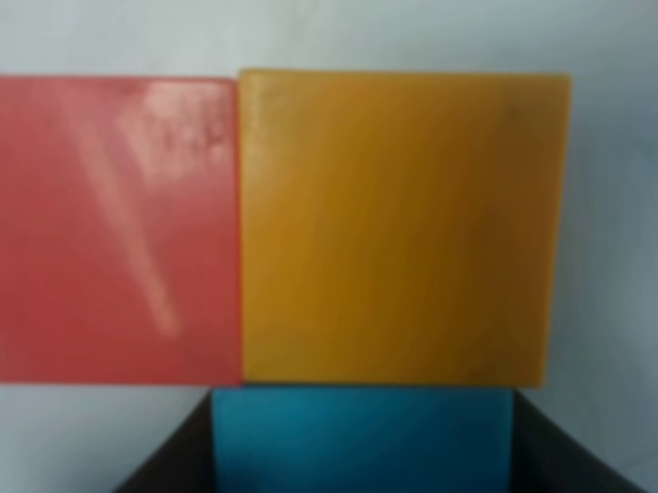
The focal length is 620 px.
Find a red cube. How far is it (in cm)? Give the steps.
Pixel: (118, 231)
Edge pixels: (120, 77), (120, 383)
Apparent size = 383 - 77 = 306 px
Real size ≈ 4.2 cm
Depth = focal length · real size / apparent size = 620 · 4.2 / 306 = 8.5 cm
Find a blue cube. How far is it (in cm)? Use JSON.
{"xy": [360, 437], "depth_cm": 9.1}
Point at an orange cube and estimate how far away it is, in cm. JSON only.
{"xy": [396, 227], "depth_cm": 8.2}
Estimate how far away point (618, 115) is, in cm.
11.4
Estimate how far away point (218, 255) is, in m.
0.084
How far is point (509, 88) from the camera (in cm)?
7.9
